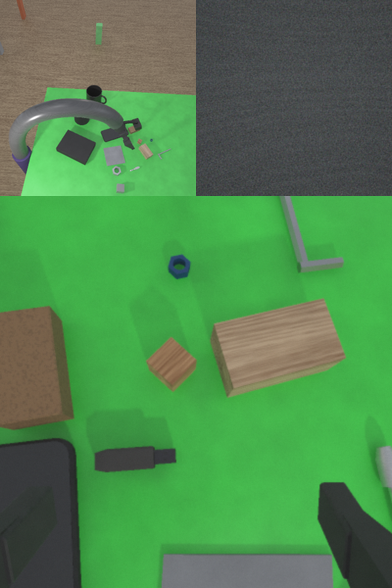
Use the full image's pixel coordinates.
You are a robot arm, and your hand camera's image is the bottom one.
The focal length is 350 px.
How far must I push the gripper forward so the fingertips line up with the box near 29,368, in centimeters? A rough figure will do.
7 cm.
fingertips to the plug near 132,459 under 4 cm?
No.
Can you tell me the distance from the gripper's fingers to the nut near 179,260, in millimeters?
161 mm.
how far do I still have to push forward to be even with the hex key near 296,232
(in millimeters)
146 mm.
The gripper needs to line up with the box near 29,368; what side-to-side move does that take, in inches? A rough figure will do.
Left 3 in.
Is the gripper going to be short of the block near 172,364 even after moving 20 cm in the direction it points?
No.
